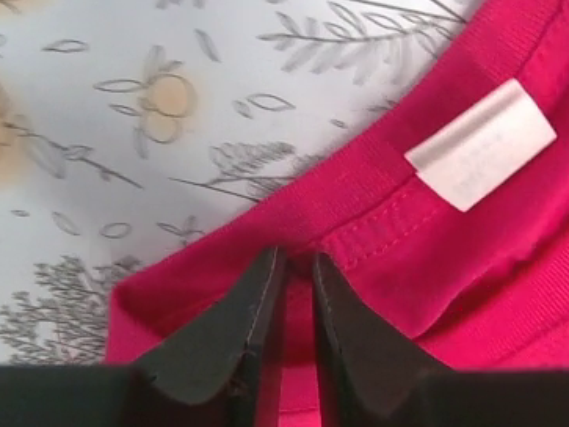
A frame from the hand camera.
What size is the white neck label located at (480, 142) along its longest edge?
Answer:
1.1 inches.
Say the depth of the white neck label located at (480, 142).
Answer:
5.3 inches.
